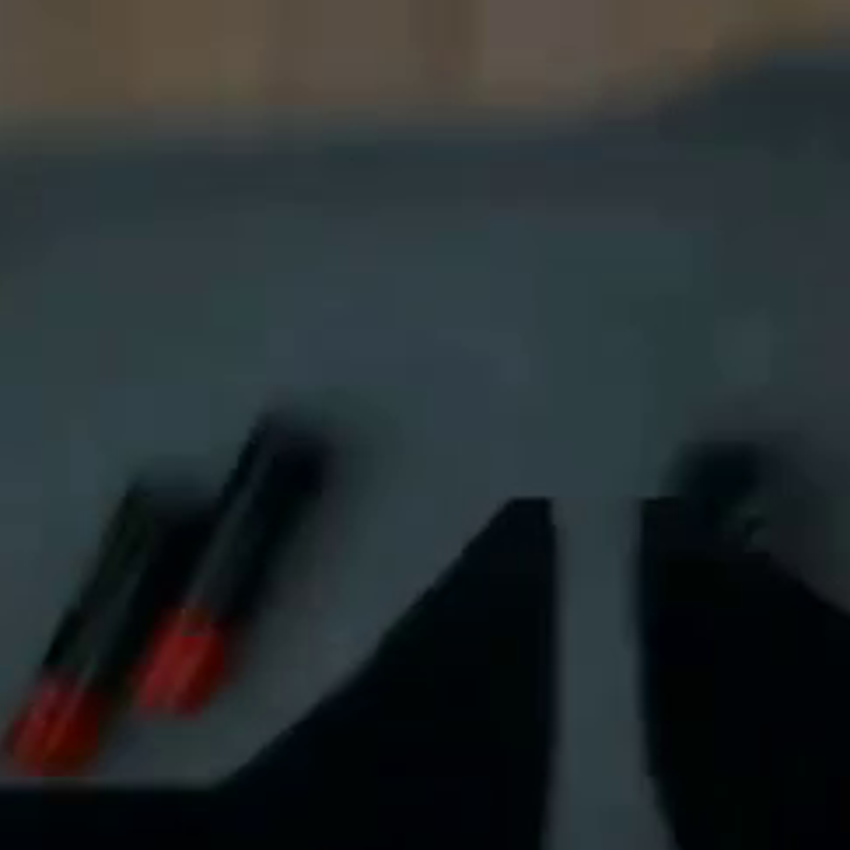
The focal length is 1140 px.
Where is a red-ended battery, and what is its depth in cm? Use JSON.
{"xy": [152, 540], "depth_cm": 17.4}
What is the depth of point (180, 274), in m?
0.183
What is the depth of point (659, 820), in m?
0.178
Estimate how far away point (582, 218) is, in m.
0.177
